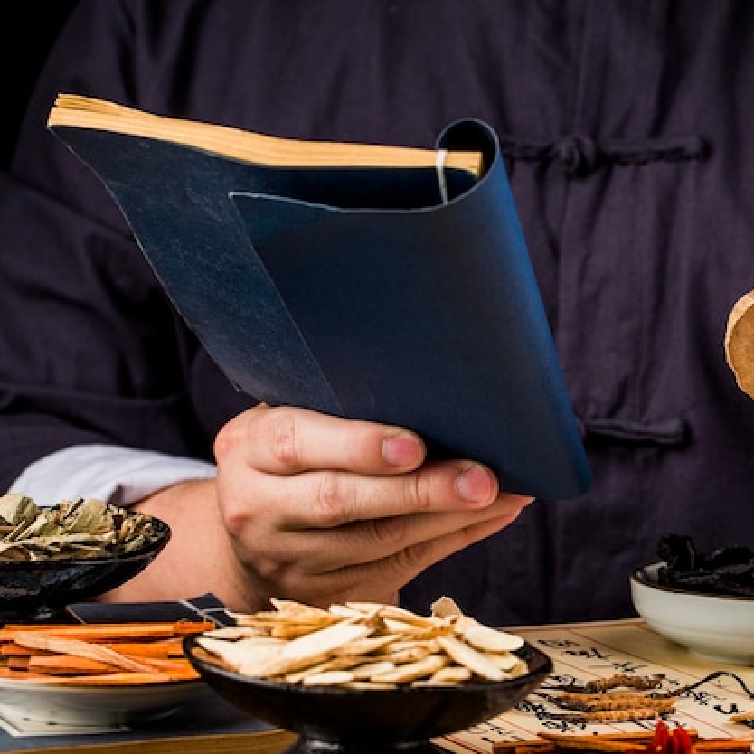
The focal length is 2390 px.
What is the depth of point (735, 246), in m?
1.110
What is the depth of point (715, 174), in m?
1.117
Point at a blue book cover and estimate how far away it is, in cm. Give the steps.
Location: (358, 292)
Edge pixels: (51, 125), (575, 422)
Span in the image = sqrt((575 - 51)**2 + (422 - 125)**2) = 602 px
Physical span ~ 20.2 cm
Depth = focal length * physical span / span in the image = 2390 * 20.2 / 602 = 80.2 cm
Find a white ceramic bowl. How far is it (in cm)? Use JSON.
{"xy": [751, 619], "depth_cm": 89.3}
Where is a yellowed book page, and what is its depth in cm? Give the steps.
Location: (250, 141)
Edge pixels: (51, 113), (481, 170)
Span in the image = sqrt((481 - 51)**2 + (170 - 113)**2) = 434 px
Physical span ~ 13.9 cm
Depth = focal length * physical span / span in the image = 2390 * 13.9 / 434 = 76.5 cm
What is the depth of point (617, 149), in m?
1.117
